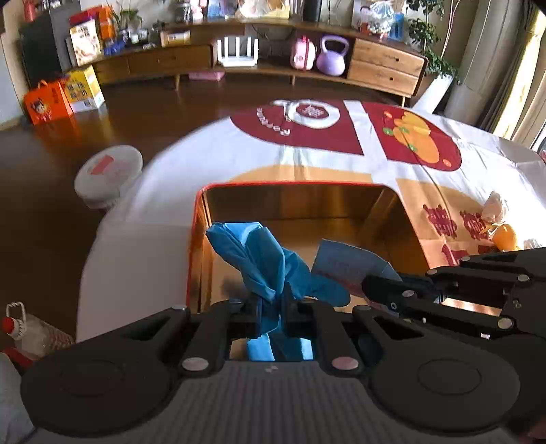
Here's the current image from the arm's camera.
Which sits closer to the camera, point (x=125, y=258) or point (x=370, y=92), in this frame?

point (x=125, y=258)

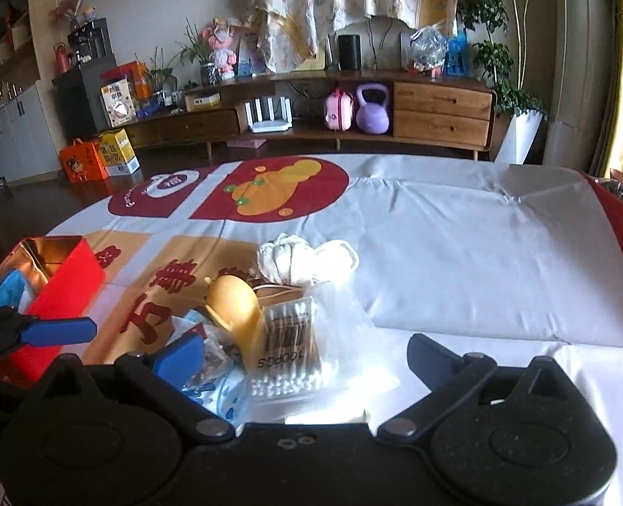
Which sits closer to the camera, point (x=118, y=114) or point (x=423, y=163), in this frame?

point (x=423, y=163)

